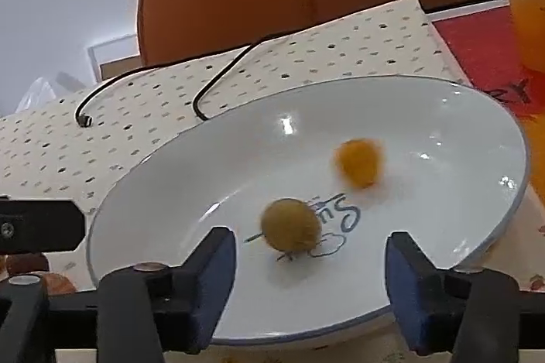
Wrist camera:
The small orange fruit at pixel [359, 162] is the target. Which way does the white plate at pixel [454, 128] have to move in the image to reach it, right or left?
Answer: left
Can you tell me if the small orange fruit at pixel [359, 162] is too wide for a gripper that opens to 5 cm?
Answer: no
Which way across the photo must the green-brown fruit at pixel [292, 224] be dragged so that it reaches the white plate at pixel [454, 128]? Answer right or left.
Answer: right
